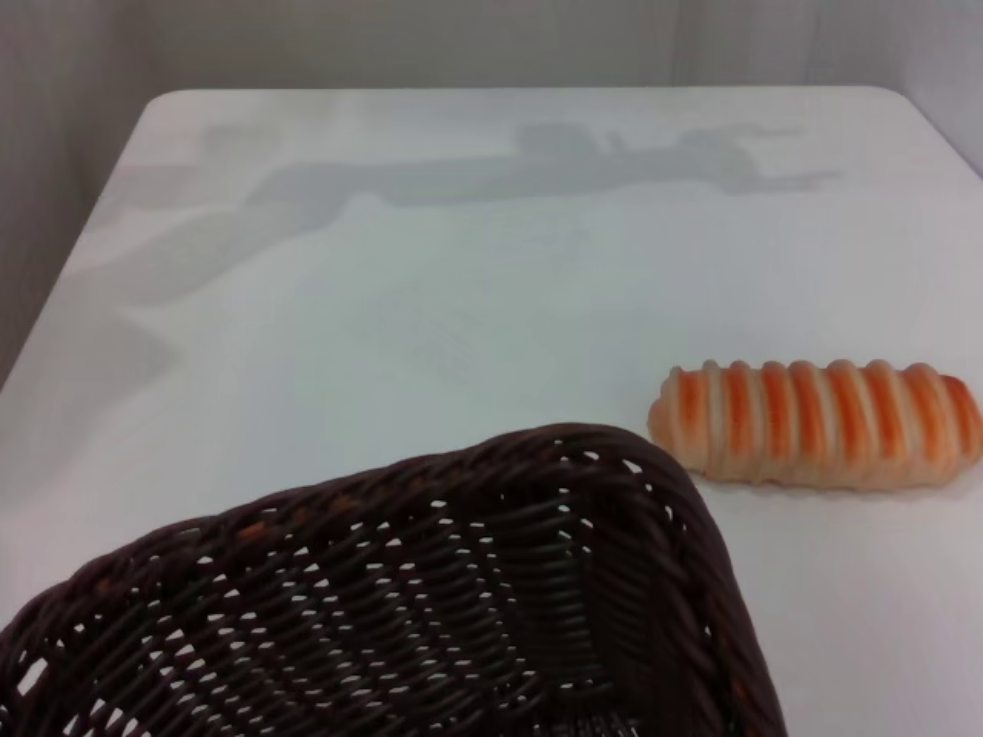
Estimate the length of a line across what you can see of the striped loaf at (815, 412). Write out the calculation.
Physical size ≈ 5.6 cm
Edges: (815, 366), (815, 485)
Size in pixels = 485 - 366 = 119 px
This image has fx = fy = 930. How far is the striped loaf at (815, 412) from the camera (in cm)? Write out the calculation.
Distance = focal length × physical size / size in pixels = 930 × 5.6 / 119 = 43.8 cm
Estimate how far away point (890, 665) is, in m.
0.36
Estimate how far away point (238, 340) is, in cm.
50.0
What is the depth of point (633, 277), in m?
0.56
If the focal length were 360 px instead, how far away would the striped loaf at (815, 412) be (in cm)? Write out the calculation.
Distance = focal length × physical size / size in pixels = 360 × 5.6 / 119 = 16.9 cm
